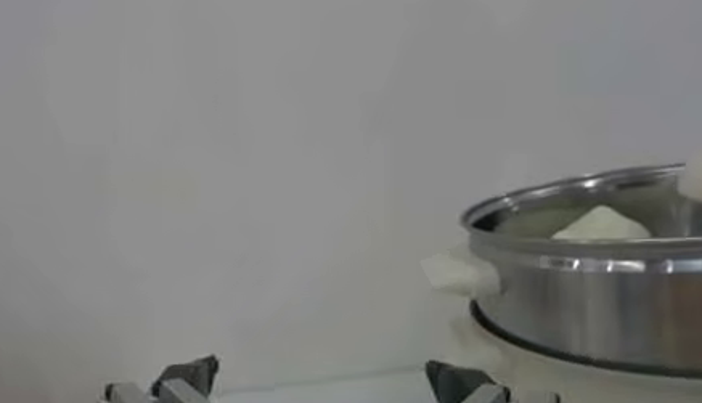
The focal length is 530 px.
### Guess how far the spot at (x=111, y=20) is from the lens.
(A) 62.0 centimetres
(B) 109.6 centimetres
A

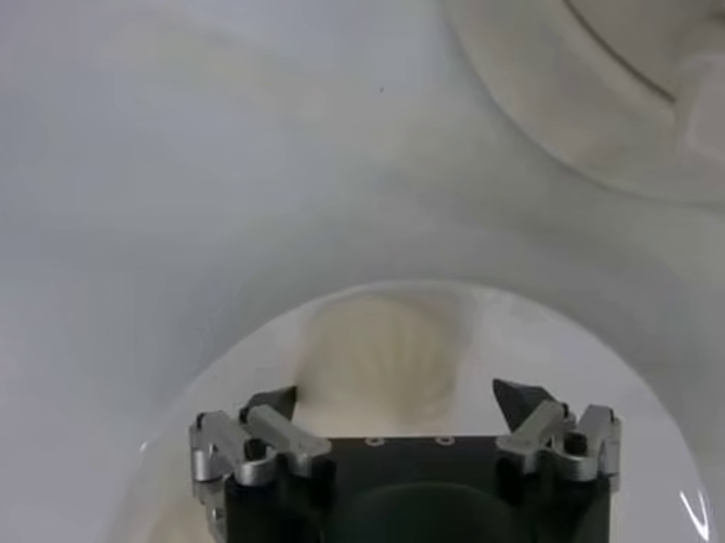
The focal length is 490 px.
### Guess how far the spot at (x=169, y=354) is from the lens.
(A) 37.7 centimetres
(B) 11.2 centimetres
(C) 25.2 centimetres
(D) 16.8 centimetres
C

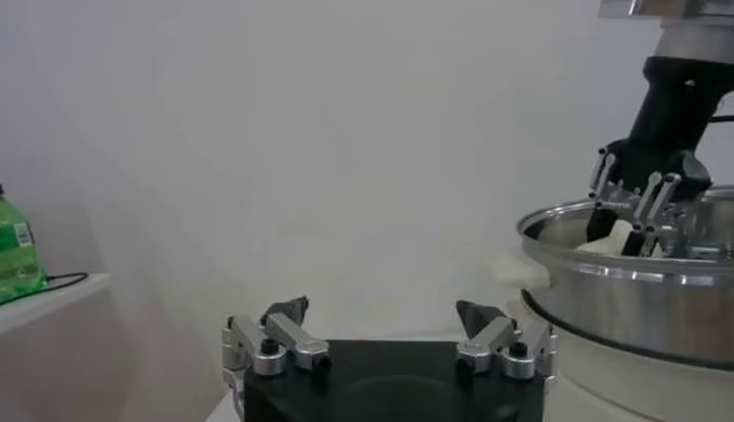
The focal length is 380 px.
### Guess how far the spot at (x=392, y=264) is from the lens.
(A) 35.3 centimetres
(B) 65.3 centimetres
B

